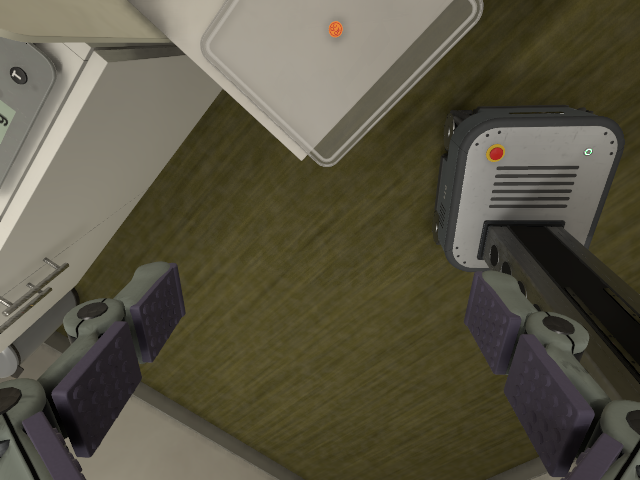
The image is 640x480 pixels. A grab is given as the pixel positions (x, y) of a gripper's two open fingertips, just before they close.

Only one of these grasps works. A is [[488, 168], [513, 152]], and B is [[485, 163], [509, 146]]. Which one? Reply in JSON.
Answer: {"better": "B", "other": "misses"}

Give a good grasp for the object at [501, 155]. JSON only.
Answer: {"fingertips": [[489, 166], [503, 139]]}

